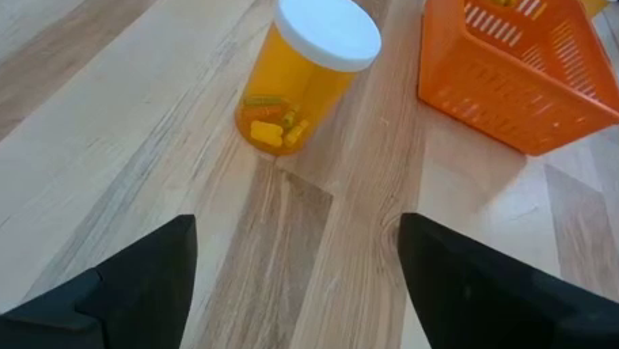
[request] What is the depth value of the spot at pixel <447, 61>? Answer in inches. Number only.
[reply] 10.1
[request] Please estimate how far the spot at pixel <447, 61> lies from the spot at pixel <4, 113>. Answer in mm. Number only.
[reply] 224
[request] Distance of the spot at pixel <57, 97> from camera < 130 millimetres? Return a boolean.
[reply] false
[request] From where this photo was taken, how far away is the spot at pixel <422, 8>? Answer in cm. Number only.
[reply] 37.6
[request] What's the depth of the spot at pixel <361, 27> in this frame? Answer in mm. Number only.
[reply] 179
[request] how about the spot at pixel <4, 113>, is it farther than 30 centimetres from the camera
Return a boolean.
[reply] false
